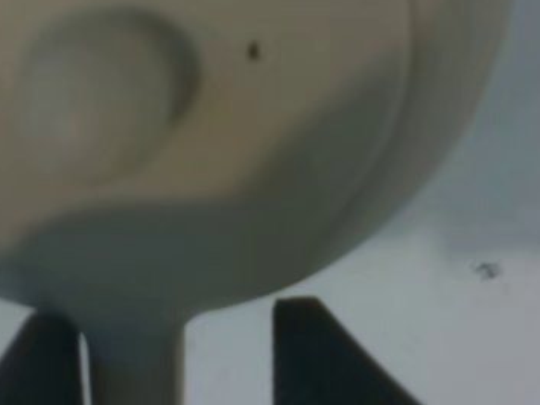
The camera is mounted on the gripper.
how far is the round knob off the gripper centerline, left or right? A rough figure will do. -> 6 mm left
